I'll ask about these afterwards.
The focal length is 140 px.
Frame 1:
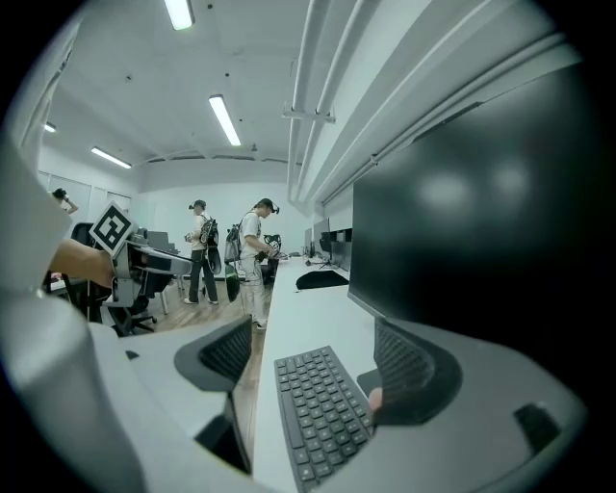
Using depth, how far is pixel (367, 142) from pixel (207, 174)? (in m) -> 4.22 m.
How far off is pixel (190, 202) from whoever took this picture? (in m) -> 3.22 m.
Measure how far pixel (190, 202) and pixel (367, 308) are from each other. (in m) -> 4.67 m.
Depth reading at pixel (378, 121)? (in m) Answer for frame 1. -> 0.76 m.
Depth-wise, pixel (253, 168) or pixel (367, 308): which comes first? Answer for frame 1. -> Pixel (367, 308).
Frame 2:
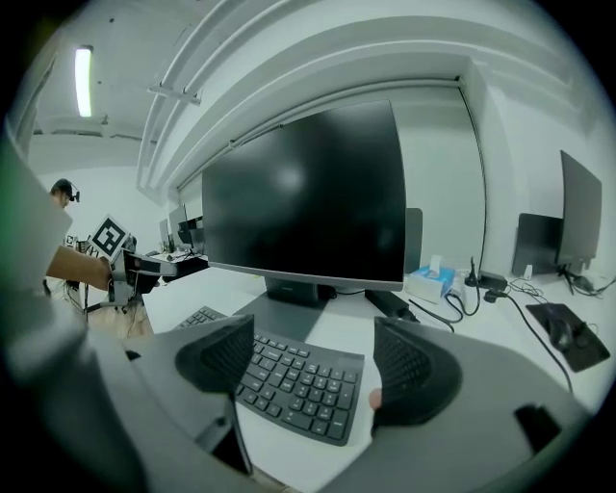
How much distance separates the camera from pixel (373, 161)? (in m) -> 0.20 m.
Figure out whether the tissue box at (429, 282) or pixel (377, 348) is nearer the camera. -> Pixel (377, 348).
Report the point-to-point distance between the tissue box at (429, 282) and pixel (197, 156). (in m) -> 2.10 m.
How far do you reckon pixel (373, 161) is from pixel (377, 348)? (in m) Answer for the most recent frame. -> 0.24 m.
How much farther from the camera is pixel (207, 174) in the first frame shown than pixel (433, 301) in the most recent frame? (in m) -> 3.03 m.
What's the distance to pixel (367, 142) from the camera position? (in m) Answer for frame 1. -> 0.99 m.
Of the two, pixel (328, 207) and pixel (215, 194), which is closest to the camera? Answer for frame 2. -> Pixel (328, 207).
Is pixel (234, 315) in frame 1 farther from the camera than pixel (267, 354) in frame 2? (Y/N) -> Y.
